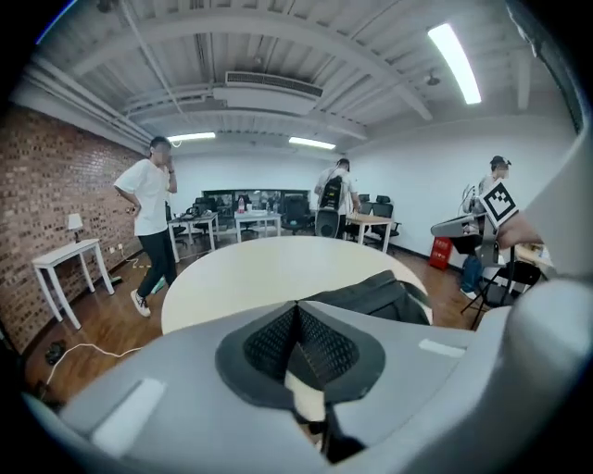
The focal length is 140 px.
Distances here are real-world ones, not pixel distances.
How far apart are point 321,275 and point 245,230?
3.905 meters

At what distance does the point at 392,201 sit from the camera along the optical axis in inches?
111.10

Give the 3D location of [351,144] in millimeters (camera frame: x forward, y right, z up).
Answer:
(3550, 1662, 2653)

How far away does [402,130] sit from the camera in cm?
213.3

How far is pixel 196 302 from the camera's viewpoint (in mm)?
339

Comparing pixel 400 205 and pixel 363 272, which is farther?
pixel 400 205

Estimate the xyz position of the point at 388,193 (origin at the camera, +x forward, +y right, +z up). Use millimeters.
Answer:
(2876, 2207, 955)

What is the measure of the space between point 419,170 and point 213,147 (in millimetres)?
4762

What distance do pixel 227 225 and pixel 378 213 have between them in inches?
170.27

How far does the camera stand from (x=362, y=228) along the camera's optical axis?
75.13 inches

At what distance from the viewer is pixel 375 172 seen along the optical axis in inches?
121.95

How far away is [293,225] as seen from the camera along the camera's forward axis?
318.2 cm

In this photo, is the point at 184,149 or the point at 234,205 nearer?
the point at 184,149

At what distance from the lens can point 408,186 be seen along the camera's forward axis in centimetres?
239.1

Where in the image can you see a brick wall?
(46,214)

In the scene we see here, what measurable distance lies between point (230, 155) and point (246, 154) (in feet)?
1.651

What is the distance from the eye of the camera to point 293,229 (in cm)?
311.0

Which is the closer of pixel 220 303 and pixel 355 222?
pixel 220 303
